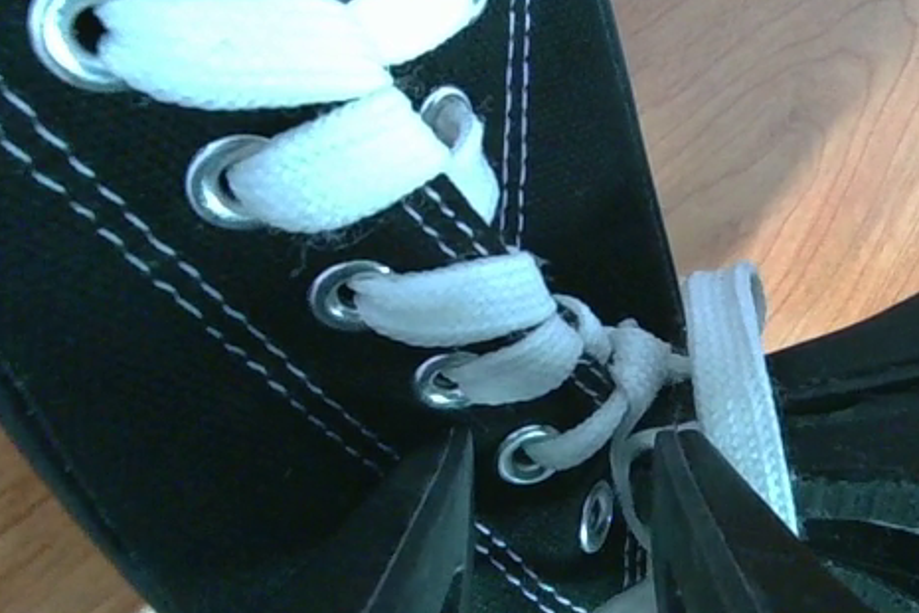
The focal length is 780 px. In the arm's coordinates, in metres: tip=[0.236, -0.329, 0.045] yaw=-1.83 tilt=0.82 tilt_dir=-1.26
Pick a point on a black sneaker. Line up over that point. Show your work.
Black sneaker: at (261, 224)
Where the gripper would land: (562, 477)
Gap right in the image: about -0.037 m
Gap up in the image: about 0.033 m
Image right, in the arm's axes = (cos(yaw), sin(yaw)) = (cos(-1.83), sin(-1.83)) = (-0.256, -0.967)
Image up, in the arm's axes = (-sin(yaw), cos(yaw)) = (0.967, -0.256)
Move = gap right * image right + gap up * image up = -0.037 * (-0.256, -0.967) + 0.033 * (0.967, -0.256) = (0.041, 0.027) m
Target = tip + move = (0.236, -0.329) + (0.041, 0.027) = (0.277, -0.302) m
Distance to move = sqrt(0.041^2 + 0.027^2) = 0.049 m
Lined up to begin with (within 0.02 m)? 0.049 >= 0.02, so no
